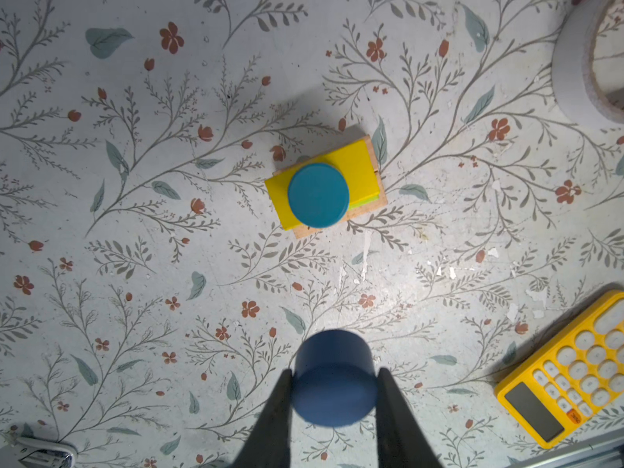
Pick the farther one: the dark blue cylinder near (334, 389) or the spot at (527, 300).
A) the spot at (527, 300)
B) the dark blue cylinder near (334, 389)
A
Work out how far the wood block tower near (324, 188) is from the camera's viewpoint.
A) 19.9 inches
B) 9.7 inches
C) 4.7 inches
C
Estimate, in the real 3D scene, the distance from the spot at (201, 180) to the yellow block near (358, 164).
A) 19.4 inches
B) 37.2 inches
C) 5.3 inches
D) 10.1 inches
C
